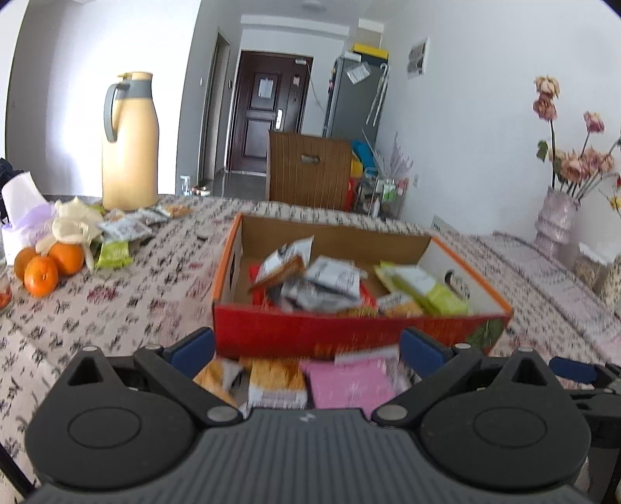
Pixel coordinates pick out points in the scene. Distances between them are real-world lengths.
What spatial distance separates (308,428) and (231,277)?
0.278 m

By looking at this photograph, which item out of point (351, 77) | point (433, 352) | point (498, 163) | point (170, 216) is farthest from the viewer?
point (351, 77)

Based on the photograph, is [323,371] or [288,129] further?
[288,129]

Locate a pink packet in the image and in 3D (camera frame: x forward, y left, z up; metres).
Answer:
[349,382], at (0.206, -0.032, -0.095)

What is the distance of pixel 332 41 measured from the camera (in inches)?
146.77

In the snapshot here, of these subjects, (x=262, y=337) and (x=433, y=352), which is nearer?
(x=433, y=352)

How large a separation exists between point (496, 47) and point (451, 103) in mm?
536

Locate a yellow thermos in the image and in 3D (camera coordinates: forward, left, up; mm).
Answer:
[130, 144], at (485, 368, 237)

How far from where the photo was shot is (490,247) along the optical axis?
70.0 cm

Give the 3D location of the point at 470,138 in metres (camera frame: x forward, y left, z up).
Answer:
(1.289, -0.875, 0.643)

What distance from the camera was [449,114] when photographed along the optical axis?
1489 millimetres

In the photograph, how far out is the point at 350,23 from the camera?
316.6 cm

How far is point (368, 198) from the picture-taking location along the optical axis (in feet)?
7.575

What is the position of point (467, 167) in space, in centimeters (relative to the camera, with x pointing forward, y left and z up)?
(133.8, -85.3, 49.0)

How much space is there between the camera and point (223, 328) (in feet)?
0.748

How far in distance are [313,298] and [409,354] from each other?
15.5 centimetres

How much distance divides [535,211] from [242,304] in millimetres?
1111

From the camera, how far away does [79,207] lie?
352 millimetres

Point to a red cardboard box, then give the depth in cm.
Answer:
(349, 330), 24.1 cm

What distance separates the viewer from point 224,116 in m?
3.870
